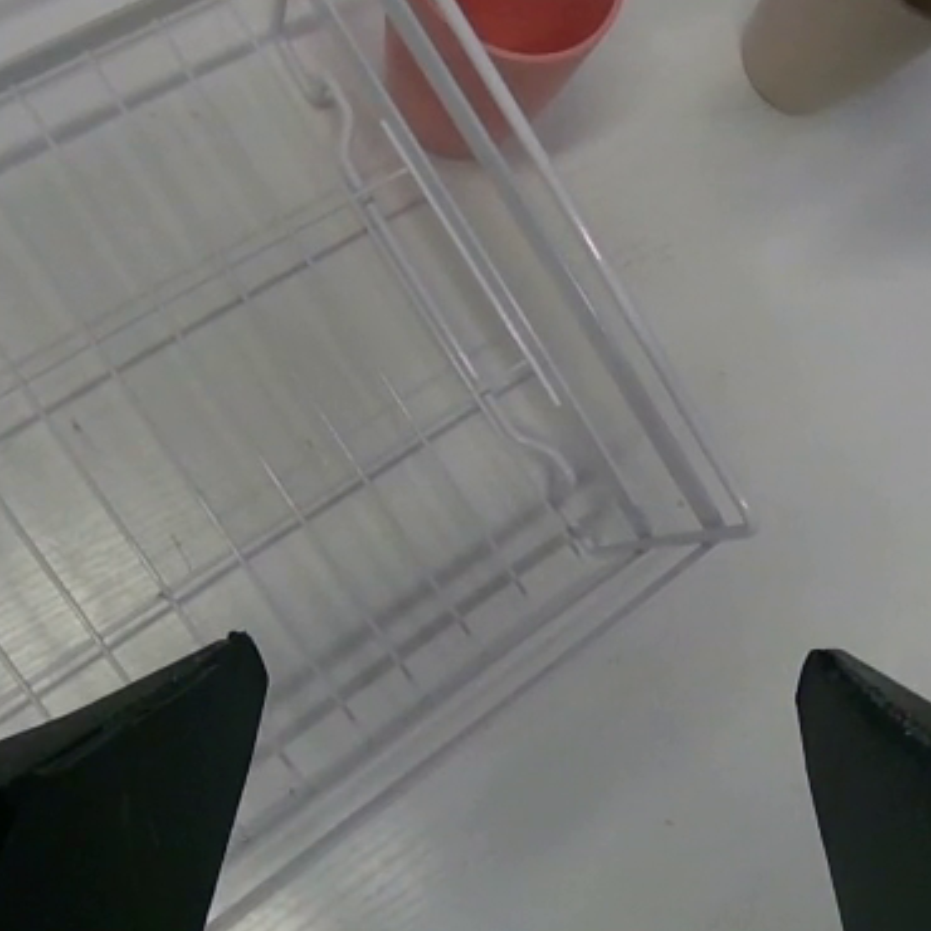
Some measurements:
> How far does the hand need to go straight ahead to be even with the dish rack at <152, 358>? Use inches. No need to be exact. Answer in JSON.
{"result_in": 9}
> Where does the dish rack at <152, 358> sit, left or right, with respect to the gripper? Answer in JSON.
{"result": "left"}
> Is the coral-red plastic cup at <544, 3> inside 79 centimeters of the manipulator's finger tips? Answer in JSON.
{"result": true}
